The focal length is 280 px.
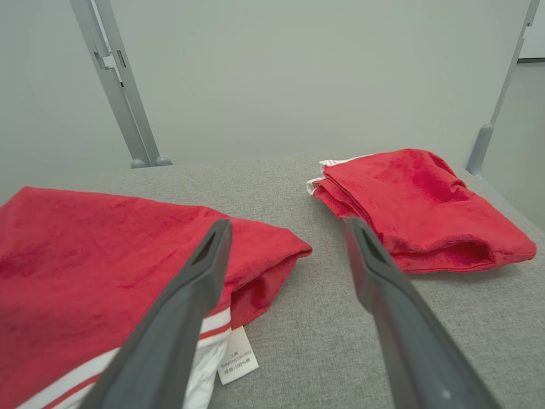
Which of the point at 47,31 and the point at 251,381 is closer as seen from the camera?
the point at 251,381

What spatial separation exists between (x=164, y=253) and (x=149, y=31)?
620mm

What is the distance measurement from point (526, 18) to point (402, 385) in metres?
0.97

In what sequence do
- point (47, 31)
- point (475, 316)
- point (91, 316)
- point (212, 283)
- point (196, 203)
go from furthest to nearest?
point (47, 31)
point (196, 203)
point (475, 316)
point (91, 316)
point (212, 283)

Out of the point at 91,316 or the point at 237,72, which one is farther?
the point at 237,72

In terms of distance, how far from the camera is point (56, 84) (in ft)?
2.17

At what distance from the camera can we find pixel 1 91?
0.66m

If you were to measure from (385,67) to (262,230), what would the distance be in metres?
0.67

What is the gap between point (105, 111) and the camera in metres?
0.71

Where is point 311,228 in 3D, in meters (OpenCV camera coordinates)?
(0.041, 0.025, 0.296)

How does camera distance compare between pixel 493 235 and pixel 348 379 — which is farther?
pixel 493 235

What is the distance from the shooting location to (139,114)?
0.72 meters

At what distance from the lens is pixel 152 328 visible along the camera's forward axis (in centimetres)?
6.4

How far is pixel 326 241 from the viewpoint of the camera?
0.28 metres

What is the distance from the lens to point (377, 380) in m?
0.18

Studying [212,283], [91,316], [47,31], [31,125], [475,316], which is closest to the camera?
[212,283]

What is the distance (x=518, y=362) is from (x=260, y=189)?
0.29 meters

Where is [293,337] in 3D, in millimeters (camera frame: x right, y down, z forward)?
(15, 97, 206)

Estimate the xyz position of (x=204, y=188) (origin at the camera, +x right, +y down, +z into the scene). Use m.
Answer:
(-0.090, -0.021, 0.378)

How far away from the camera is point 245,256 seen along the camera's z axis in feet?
0.66

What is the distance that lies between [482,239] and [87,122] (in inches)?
33.32

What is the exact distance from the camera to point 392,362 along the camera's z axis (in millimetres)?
68

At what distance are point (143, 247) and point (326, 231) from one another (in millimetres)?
171
